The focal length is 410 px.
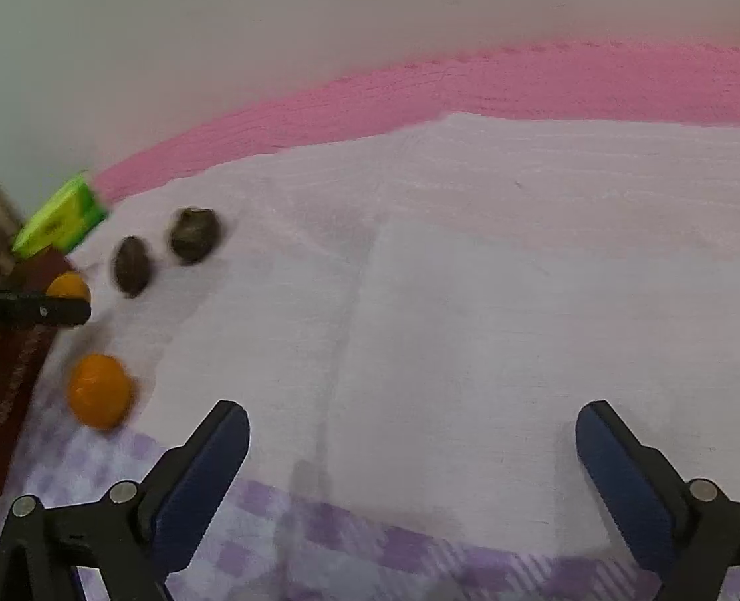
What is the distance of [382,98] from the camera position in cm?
33.0

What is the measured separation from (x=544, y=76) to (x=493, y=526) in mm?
310

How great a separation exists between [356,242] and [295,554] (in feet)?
0.477

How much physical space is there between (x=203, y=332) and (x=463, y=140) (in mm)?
187

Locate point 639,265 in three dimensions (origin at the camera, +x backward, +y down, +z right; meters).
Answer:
(-0.137, -0.013, 0.106)

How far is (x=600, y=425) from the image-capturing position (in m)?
0.089

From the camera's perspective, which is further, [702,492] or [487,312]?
[487,312]

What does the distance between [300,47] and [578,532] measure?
47.7cm

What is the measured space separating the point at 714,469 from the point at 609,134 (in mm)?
193

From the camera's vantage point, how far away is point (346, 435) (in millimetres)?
138

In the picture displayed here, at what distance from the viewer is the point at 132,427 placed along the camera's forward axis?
0.178 meters

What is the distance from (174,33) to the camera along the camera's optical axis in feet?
1.310

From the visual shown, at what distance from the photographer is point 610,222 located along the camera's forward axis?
15.6cm

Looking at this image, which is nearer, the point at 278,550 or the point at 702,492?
the point at 702,492

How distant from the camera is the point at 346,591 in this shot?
0.335 feet

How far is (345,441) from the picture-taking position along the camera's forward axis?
137 millimetres

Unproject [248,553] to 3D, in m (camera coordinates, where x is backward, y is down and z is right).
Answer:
(-0.120, 0.089, -0.045)

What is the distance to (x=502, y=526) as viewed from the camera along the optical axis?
10.0cm

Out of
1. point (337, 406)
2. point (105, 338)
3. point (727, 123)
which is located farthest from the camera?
point (105, 338)

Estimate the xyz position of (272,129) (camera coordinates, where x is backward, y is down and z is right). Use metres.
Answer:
(-0.373, -0.167, -0.099)

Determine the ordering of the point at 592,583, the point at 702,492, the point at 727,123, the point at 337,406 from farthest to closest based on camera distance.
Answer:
the point at 727,123 > the point at 337,406 > the point at 592,583 > the point at 702,492

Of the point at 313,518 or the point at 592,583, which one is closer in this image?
the point at 592,583

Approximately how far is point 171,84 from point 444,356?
0.547 meters
